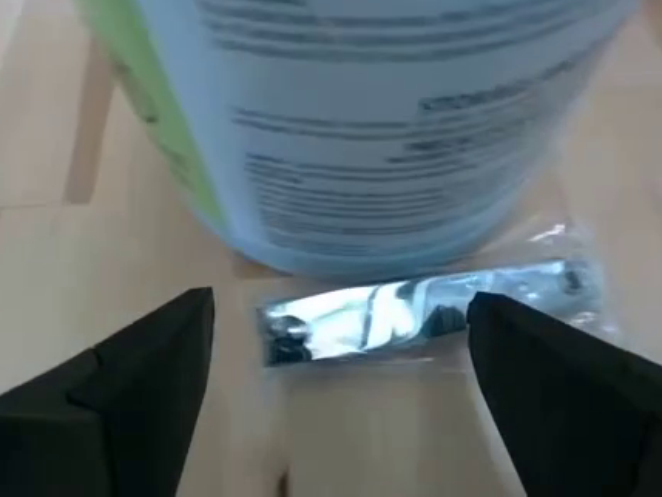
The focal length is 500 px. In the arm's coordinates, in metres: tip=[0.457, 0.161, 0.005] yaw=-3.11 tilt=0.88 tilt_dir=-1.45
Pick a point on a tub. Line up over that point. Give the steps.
Tub: at (386, 81)
Where the gripper would land: (342, 325)
Error right in the image: about 0.007 m
Error up in the image: about 0.011 m
Image right, in the arm's axes = (cos(yaw), sin(yaw)) = (cos(-3.11), sin(-3.11)) = (-1.000, -0.032)
Image up, in the arm's axes = (-sin(yaw), cos(yaw)) = (0.032, -1.000)
Move = error right * image right + error up * image up = 0.007 * (-1.000, -0.032) + 0.011 * (0.032, -1.000) = (-0.007, -0.011) m
New position = tip + move = (0.457, 0.161) + (-0.007, -0.011) = (0.450, 0.150) m
Length of the move = sqrt((-0.007)^2 + (-0.011)^2) = 0.013 m
Lined up already (within 0.02 m)? 0.013 < 0.02, so yes
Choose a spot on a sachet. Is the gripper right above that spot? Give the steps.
Sachet: at (426, 309)
Where the gripper would land: (342, 325)
Error right in the image: about 0.020 m
Error up in the image: about 0.003 m
Image right, in the arm's axes = (cos(yaw), sin(yaw)) = (cos(-3.11), sin(-3.11)) = (-1.000, -0.032)
Image up, in the arm's axes = (-sin(yaw), cos(yaw)) = (0.032, -1.000)
Move = error right * image right + error up * image up = 0.020 * (-1.000, -0.032) + 0.003 * (0.032, -1.000) = (-0.020, -0.004) m
New position = tip + move = (0.457, 0.161) + (-0.020, -0.004) = (0.437, 0.157) m
Length of the move = sqrt((-0.020)^2 + (-0.004)^2) = 0.02040 m
Lined up (within 0.02 m)? 0.02040 >= 0.02, so no
